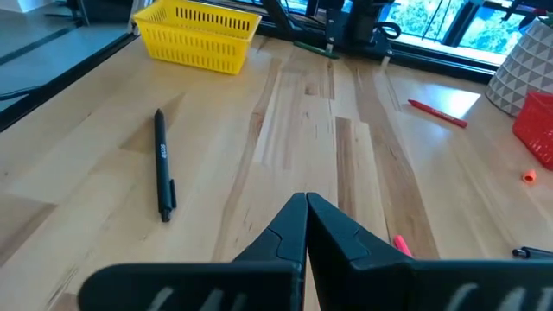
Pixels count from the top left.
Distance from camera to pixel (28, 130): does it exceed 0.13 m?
yes
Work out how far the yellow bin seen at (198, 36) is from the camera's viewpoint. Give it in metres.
approximately 0.357 m
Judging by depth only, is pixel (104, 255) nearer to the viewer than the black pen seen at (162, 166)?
yes
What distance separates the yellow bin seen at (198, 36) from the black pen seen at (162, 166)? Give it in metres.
approximately 0.195 m
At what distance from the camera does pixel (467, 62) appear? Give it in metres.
approximately 0.552 m
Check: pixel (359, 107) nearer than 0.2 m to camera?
no
